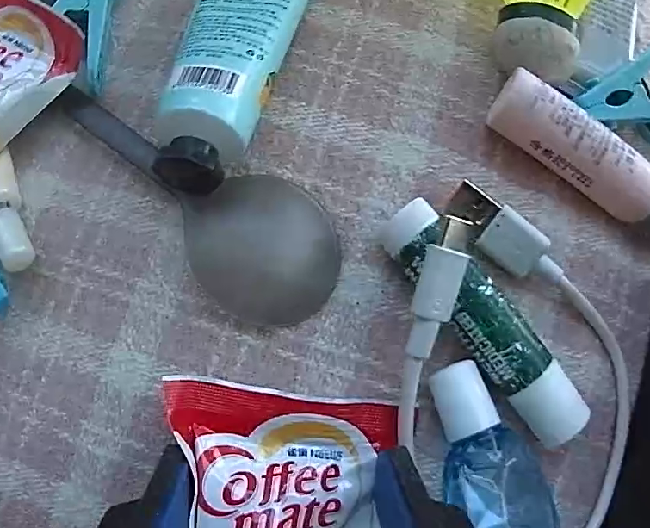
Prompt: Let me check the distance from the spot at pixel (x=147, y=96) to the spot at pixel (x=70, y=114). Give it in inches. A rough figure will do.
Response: 1 in or so.

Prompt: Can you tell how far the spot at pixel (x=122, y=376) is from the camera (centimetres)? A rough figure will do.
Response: Around 12 cm.

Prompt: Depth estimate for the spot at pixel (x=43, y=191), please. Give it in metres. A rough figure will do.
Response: 0.14 m.

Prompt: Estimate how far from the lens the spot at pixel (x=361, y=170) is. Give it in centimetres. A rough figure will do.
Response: It's 14 cm away.

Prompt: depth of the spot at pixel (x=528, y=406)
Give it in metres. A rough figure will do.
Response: Depth: 0.12 m.

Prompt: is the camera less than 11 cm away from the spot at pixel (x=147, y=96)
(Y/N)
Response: N

